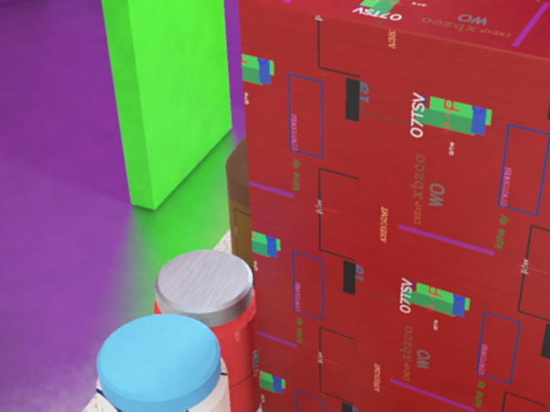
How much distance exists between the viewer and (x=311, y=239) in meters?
0.478

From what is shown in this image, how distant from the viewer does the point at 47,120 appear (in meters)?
2.244

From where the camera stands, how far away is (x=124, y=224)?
74.71 inches

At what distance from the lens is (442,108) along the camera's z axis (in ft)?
1.313

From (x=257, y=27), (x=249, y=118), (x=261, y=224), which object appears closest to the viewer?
(x=257, y=27)

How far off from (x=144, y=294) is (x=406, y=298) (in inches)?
50.91

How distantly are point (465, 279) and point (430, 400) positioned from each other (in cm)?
8.7

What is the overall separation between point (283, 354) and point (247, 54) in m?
0.184

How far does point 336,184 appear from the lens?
45.1cm

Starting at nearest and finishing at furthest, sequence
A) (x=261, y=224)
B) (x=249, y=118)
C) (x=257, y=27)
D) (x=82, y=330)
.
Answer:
(x=257, y=27), (x=249, y=118), (x=261, y=224), (x=82, y=330)

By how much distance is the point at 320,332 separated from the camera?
1.681ft

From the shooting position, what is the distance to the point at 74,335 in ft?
5.380

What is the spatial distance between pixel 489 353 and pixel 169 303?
179 mm

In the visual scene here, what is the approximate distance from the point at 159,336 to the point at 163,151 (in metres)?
1.435

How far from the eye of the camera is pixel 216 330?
1.762ft

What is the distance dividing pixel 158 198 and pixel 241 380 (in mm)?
1392

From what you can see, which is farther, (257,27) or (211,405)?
(211,405)

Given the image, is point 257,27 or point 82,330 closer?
point 257,27

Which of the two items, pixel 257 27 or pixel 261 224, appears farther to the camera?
pixel 261 224

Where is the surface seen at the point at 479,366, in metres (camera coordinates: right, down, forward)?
(0.101, 0.079, 0.468)

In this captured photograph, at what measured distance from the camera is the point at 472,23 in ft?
1.290

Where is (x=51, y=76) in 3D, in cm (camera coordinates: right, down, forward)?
(-56.9, -32.9, 242.4)

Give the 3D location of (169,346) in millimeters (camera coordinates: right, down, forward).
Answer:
(-54, 72, 489)
